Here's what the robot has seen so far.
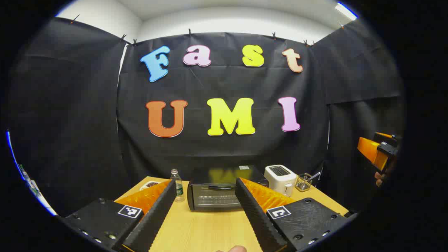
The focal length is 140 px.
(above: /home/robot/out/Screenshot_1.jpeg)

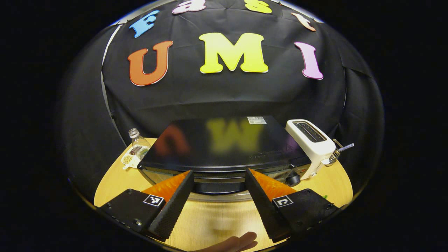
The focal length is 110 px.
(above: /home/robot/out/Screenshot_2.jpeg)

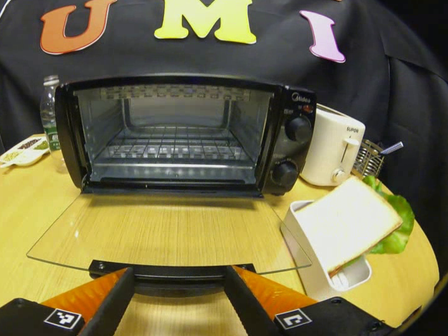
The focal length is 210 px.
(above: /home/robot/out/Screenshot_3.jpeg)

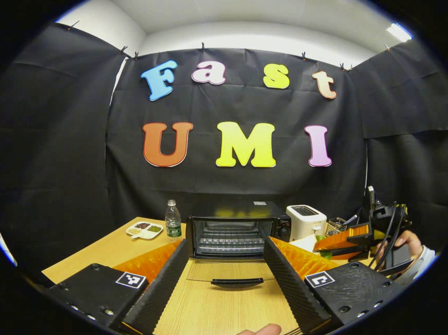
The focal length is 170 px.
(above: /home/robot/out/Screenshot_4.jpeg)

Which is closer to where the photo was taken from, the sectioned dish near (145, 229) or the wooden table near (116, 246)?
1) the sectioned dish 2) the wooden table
2)
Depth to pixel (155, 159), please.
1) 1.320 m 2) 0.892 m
2)
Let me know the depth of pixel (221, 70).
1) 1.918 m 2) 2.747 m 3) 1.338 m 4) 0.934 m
4)
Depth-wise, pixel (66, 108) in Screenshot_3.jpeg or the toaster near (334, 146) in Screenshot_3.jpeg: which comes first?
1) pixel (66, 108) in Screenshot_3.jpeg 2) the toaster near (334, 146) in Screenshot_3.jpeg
1)
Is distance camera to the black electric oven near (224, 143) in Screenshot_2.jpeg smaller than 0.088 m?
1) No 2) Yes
1)
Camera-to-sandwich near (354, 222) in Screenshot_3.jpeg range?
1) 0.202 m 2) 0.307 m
1)
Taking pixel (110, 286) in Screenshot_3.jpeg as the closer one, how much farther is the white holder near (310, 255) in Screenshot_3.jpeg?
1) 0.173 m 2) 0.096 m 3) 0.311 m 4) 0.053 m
2)
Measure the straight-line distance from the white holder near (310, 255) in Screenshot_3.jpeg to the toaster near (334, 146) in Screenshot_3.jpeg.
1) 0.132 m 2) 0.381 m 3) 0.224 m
3)
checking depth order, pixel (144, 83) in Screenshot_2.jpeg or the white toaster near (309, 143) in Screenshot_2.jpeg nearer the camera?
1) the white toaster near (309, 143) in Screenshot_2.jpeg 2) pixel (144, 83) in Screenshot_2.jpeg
1)
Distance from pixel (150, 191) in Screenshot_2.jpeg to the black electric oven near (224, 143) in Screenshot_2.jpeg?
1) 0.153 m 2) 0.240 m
1)
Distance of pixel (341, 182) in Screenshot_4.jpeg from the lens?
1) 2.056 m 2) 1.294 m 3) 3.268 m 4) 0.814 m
4)
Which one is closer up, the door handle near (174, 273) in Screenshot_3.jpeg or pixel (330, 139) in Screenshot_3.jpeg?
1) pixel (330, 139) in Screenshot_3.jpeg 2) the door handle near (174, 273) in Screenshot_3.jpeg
2)
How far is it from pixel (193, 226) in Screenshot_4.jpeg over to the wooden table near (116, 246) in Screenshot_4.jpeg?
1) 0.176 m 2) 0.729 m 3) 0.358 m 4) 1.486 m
3)
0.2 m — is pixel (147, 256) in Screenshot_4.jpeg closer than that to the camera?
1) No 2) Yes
2)
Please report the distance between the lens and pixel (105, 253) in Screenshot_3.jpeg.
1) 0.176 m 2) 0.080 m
1)
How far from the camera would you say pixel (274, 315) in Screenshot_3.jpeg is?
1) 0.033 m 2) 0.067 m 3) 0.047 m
2)
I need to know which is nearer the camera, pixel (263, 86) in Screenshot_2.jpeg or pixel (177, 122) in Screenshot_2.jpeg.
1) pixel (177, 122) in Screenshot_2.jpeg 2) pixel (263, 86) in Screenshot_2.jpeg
1)
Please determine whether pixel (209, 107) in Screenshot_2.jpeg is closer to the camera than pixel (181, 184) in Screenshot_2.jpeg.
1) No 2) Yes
1)
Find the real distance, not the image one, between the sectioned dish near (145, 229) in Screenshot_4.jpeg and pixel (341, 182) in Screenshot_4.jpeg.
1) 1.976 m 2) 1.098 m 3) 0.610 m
2)
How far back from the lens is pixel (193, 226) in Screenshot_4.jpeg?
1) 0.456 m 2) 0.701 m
1)
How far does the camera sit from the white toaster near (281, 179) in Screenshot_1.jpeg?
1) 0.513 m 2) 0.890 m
1)
